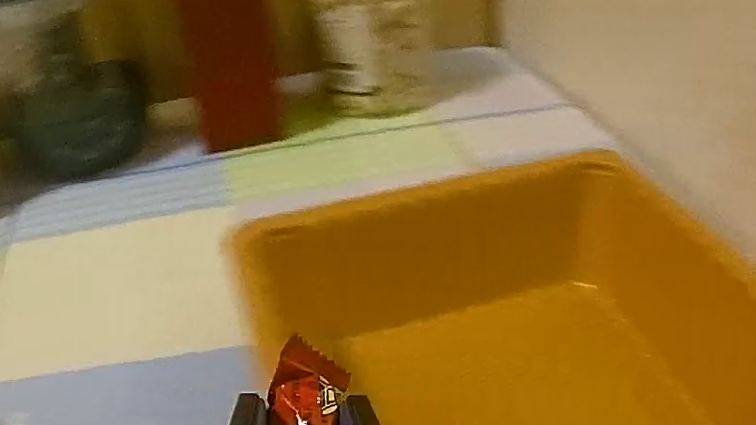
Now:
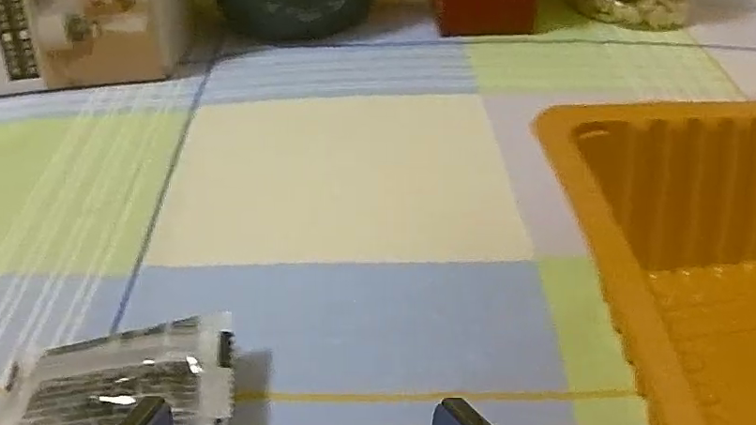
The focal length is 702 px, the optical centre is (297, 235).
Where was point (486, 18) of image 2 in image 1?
[241, 133]
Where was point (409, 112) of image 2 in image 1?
[172, 229]
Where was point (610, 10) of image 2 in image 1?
[355, 105]
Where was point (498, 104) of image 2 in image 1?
[246, 211]
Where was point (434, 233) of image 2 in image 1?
[183, 330]
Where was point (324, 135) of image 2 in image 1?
[103, 259]
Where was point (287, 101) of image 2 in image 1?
[76, 233]
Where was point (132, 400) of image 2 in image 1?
out of view
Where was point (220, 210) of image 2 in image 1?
[23, 333]
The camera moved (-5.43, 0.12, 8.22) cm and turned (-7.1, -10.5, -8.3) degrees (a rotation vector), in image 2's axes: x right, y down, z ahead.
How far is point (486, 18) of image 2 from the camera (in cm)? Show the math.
Match in image 1: (241, 133)
Lens distortion: too large to triangulate
Estimated depth ≈ 43.6 cm
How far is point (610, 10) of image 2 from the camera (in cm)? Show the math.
Match in image 1: (355, 105)
Lens distortion: too large to triangulate
Estimated depth ≈ 44.0 cm
